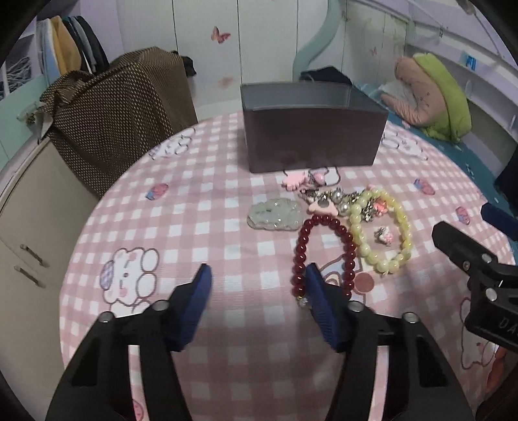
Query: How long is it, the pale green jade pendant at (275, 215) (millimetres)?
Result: Approx. 44 millimetres
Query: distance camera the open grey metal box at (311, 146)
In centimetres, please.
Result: Approx. 17.7 centimetres
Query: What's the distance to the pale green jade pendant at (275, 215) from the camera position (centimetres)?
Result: Approx. 15.6 centimetres
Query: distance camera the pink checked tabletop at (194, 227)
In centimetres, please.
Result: Approx. 15.9 centimetres
